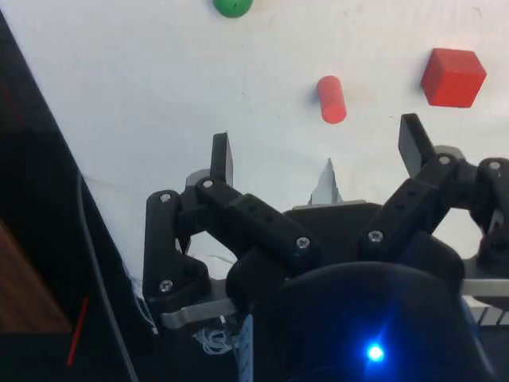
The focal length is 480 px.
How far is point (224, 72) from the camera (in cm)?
60.6
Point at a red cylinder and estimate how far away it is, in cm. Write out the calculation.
Position in the image: (331, 97)
Edge pixels: (320, 101), (343, 97)
Size in the image = √((343 − 320)² + (101 − 97)²) = 23 px
Real size ≈ 2.7 cm
Depth = focal length × real size ÷ size in the image = 480 × 2.7 ÷ 23 = 56.3 cm
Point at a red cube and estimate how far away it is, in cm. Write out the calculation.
Position in the image: (455, 75)
Edge pixels: (423, 75), (483, 81)
Size in the image = √((483 − 423)² + (81 − 75)²) = 60 px
Real size ≈ 7.1 cm
Depth = focal length × real size ÷ size in the image = 480 × 7.1 ÷ 60 = 56.8 cm
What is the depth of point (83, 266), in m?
1.326
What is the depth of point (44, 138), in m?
1.594
